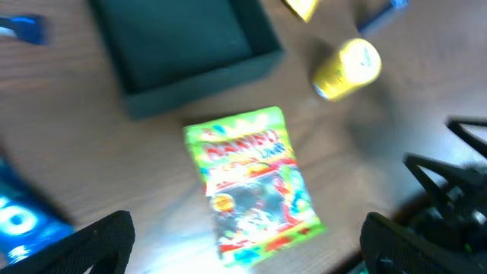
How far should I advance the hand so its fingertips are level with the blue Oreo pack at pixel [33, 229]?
The blue Oreo pack at pixel [33, 229] is 0.098 m ahead.
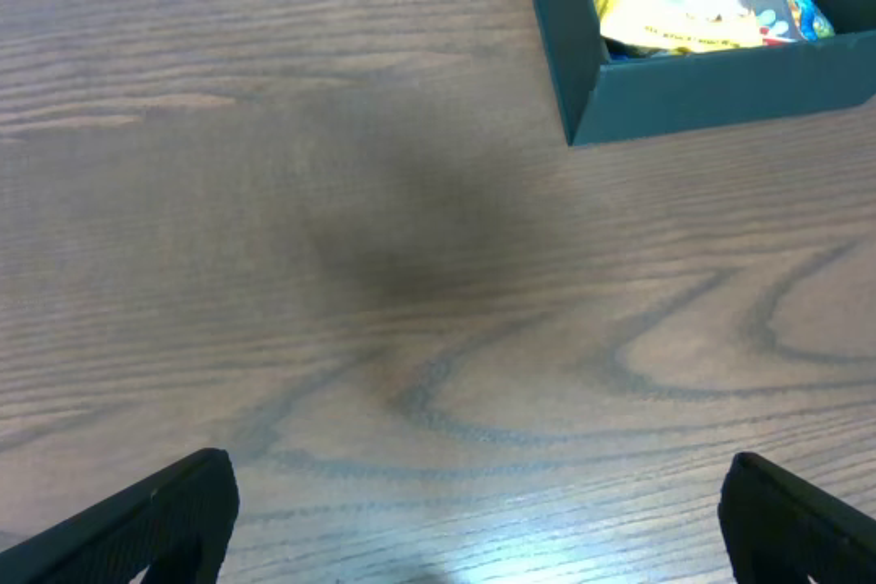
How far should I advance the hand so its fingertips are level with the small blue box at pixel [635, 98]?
The small blue box at pixel [635, 98] is 0.239 m ahead.
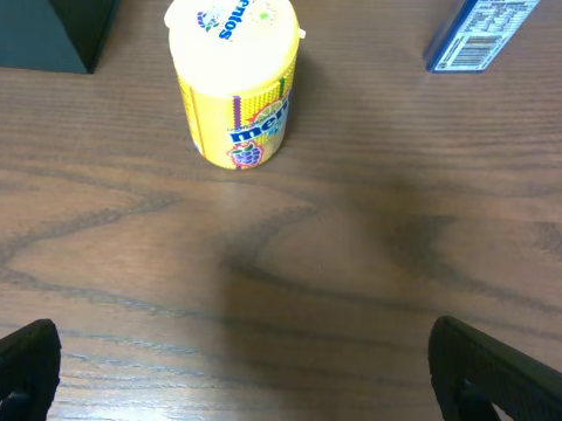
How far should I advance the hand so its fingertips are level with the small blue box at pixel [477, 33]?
The small blue box at pixel [477, 33] is 0.173 m ahead.
